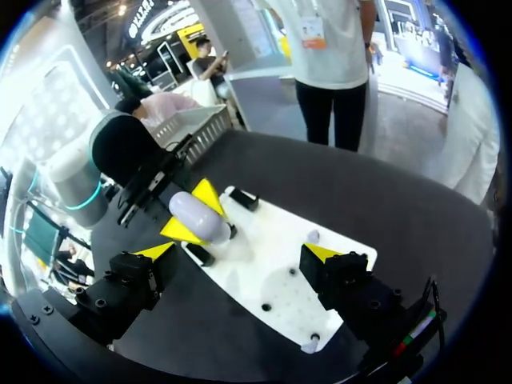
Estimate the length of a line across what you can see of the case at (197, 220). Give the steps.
Actual size ≈ 2.2 cm
Endpoints: (190, 231), (208, 207)
Size in pixels = √((208 - 190)² + (231 - 207)²) = 30 px
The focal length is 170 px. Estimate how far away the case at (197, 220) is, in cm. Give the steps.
Depth = focal length · actual size / size in pixels = 170 · 2.2 / 30 = 12.5 cm
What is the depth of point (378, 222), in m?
0.197
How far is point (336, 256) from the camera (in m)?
0.077
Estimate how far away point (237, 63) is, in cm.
262.7
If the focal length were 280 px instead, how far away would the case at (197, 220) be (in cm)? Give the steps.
Depth = focal length · actual size / size in pixels = 280 · 2.2 / 30 = 20.5 cm
